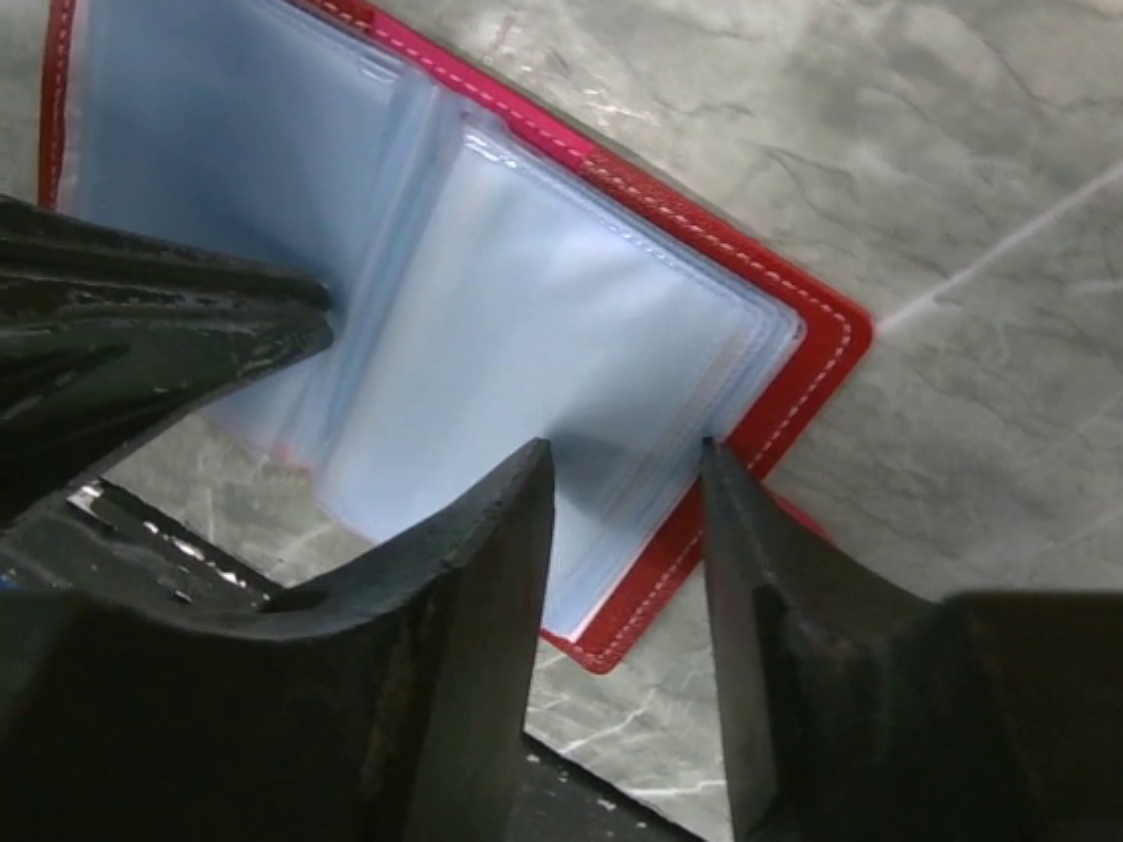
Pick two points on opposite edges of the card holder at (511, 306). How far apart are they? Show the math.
Physical size ≈ 14.7 cm
Edges: (72, 96), (686, 492)
Size in pixels = sqrt((686 - 72)^2 + (492 - 96)^2) = 731 px
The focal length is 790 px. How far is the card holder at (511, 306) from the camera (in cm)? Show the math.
Depth = focal length * physical size / size in pixels = 790 * 14.7 / 731 = 15.9 cm
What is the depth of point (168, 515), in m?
0.207
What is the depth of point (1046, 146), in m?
0.117
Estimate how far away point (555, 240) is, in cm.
14.0
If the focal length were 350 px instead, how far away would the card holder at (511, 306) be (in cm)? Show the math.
Depth = focal length * physical size / size in pixels = 350 * 14.7 / 731 = 7.0 cm
